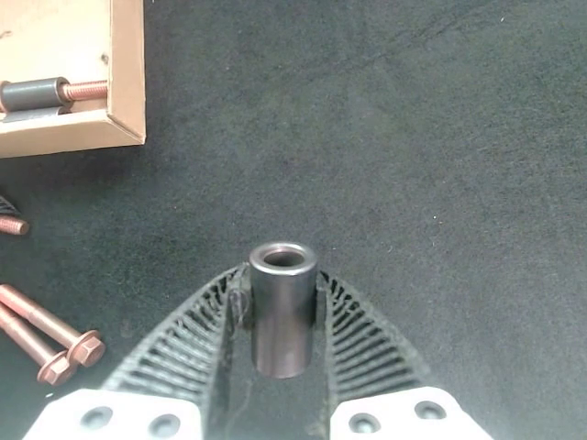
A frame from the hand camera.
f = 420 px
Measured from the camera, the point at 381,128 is 24 centimetres away.
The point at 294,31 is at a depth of 26 centimetres.
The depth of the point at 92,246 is 25 centimetres.
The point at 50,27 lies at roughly 28 centimetres from the camera.
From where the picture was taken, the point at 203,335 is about 10 centimetres away.
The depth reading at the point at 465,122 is 23 centimetres.
